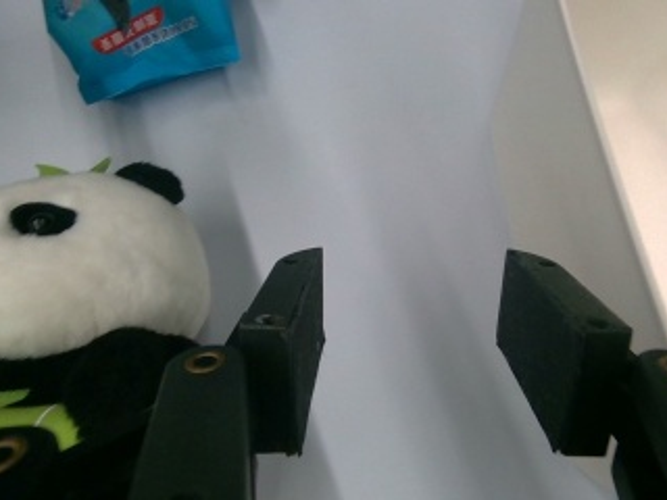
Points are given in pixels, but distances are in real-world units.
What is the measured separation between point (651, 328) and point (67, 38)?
35.0 cm

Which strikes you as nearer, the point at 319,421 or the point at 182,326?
the point at 182,326

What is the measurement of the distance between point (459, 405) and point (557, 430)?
0.191 m

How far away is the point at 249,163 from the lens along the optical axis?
0.323m

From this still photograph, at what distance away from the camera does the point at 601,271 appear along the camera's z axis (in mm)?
156

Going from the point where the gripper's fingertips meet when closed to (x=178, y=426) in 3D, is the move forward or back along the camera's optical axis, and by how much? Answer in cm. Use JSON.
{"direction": "back", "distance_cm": 5.5}

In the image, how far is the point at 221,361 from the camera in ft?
0.226

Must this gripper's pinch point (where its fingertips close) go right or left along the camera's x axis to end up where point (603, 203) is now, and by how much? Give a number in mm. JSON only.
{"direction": "right", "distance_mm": 74}

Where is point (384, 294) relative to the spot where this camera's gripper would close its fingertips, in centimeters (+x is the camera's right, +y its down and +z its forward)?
(1.5, 2.1, 17.0)

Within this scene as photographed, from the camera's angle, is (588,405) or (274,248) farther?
(274,248)

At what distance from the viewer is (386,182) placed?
30.5cm

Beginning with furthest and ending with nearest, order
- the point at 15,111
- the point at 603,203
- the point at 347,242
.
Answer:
1. the point at 15,111
2. the point at 347,242
3. the point at 603,203

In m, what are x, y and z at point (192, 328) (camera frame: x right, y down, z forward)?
(-0.070, 0.039, 0.233)

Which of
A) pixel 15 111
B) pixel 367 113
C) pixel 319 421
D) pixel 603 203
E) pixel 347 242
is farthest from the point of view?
pixel 15 111

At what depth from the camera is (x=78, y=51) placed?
303 millimetres

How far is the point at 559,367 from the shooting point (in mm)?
76

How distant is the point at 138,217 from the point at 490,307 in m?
0.201

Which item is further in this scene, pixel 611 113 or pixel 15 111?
pixel 15 111

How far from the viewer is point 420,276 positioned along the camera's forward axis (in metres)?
0.283

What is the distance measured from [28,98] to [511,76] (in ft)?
1.153

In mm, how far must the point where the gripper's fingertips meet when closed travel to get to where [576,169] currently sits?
100

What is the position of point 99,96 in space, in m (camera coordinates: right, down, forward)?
(-0.158, -0.104, 0.318)

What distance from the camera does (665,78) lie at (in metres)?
0.292

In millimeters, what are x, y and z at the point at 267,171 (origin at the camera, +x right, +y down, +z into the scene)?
(-45, -54, 319)

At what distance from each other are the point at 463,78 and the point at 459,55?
21 mm

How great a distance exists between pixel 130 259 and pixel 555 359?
0.608 feet

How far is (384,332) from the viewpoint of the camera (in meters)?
0.275
